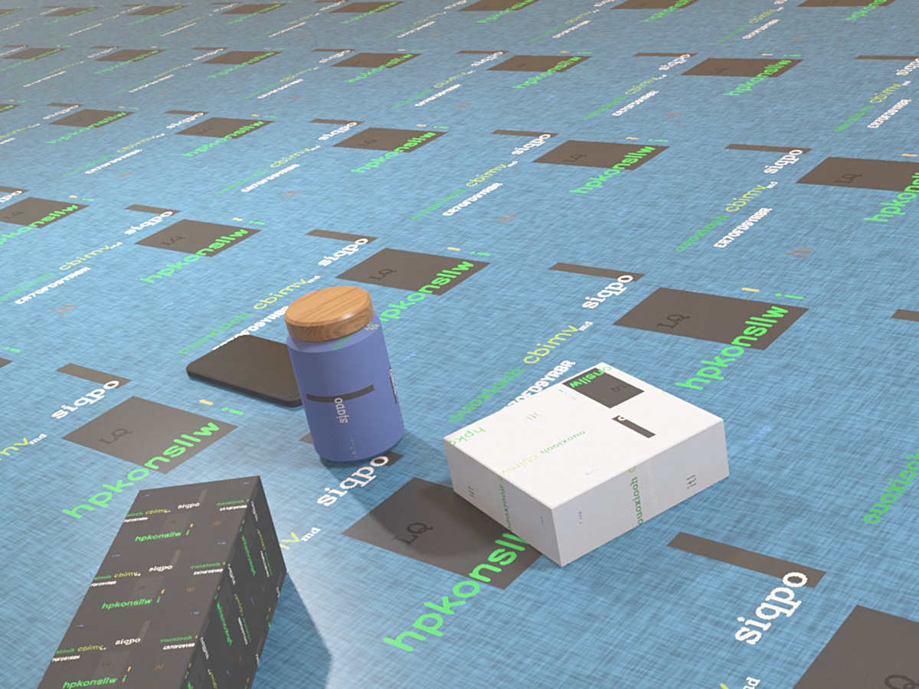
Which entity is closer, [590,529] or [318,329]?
[590,529]

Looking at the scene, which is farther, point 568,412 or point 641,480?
point 568,412

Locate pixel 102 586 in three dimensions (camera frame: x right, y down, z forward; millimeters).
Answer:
(-190, 128, 703)

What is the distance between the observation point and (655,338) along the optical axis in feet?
3.289

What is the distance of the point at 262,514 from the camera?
775mm

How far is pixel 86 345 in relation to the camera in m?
1.196

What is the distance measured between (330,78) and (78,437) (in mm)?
1045

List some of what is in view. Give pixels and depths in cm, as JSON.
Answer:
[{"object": "box", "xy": [587, 460], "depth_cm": 78.3}, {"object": "jar", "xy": [344, 374], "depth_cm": 87.9}]

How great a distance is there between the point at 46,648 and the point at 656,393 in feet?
1.320

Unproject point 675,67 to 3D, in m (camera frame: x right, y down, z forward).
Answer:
(0.273, -0.349, 1.671)

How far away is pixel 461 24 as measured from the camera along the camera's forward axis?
6.983 ft

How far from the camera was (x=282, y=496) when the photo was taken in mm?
892

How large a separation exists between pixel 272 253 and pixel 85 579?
0.541m

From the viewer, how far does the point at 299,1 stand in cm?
258.5

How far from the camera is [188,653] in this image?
2.086 ft

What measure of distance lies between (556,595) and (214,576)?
0.190 meters

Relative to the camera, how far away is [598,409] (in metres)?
0.836

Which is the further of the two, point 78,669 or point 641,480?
point 641,480
